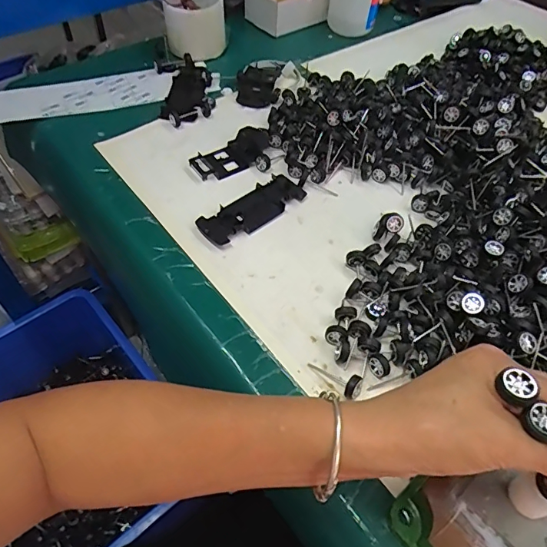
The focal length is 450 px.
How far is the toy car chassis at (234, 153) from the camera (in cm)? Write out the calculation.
Edges: (188, 160), (270, 145)
Actual span ≈ 10.0 cm
Span in the image = √((270 - 188)² + (160 - 145)²) = 83 px
Distance from the camera = focal length × actual span / span in the image = 450 × 10.0 / 83 = 54.2 cm
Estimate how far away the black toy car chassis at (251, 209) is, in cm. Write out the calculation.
Edges: (203, 236), (307, 176)
Actual span ≈ 13.0 cm
Span in the image = √((307 - 203)² + (236 - 176)²) = 120 px
Distance from the camera = focal length × actual span / span in the image = 450 × 13.0 / 120 = 48.8 cm
